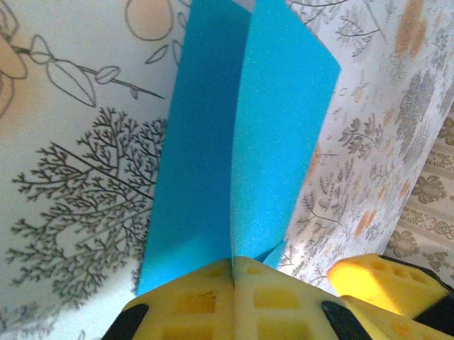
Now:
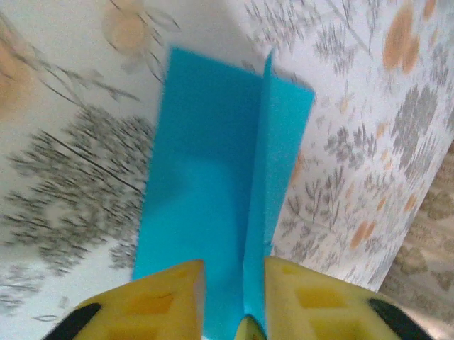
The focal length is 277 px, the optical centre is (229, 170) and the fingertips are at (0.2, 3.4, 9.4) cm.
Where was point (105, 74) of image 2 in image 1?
[125, 67]
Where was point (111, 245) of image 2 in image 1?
[131, 267]
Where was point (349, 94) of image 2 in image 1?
[364, 82]
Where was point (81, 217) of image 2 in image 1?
[99, 240]
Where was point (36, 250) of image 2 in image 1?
[50, 285]
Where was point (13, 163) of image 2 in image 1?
[20, 185]
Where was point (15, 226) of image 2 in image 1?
[26, 261]
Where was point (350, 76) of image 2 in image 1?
[366, 63]
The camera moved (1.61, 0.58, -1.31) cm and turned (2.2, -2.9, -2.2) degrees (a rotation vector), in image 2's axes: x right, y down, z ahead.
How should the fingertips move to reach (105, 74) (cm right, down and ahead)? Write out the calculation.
Match in image 1: (125, 67)
Lens distortion: small
Without the rotation = (125, 67) rotated by (-2.2, 2.9, 2.2) degrees = (146, 77)
Shift in x = 146 - 105 = 41 px
Pixels from centre = 146 - 229 = -83 px
Depth = (focal length · move right - pixels from centre · move ahead) / shift = (277 · 1.61 - (-83) · (-1.31)) / 41 = (445.97 - 108.73) / 41 = 337.24 / 41 = 8.2 cm
Right of the camera = (x - centre x) · depth / focal length = (105 - 229) · 8.2 / 277 = -3.7 cm
Down from the camera = (y - centre y) · depth / focal length = (74 - 170) · 8.2 / 277 = -2.8 cm
From the fingertips = (right, down, depth) - fingertips = (-3.7, -2.8, 8.2) - (0.2, 3.4, 9.4) = (-3.9, -6.2, -1.2) cm
Between the fingers? no
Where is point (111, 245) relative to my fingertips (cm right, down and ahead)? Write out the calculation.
Match in image 1: (131, 267)
Lens distortion: small
Without the rotation = (131, 267) rotated by (-2.2, 2.9, 2.2) degrees = (141, 274)
Shift in x = 141 - 111 = 30 px
Pixels from centre = 141 - 229 = -88 px
Depth = (focal length · move right - pixels from centre · move ahead) / shift = (277 · 1.61 - (-88) · (-1.31)) / 30 = (445.97 - 115.28) / 30 = 330.69 / 30 = 11.0 cm
Right of the camera = (x - centre x) · depth / focal length = (111 - 229) · 11.0 / 277 = -4.7 cm
Down from the camera = (y - centre y) · depth / focal length = (245 - 170) · 11.0 / 277 = 3.0 cm
From the fingertips = (right, down, depth) - fingertips = (-4.7, 3.0, 11.0) - (0.2, 3.4, 9.4) = (-4.9, -0.4, 1.6) cm
Between the fingers? no
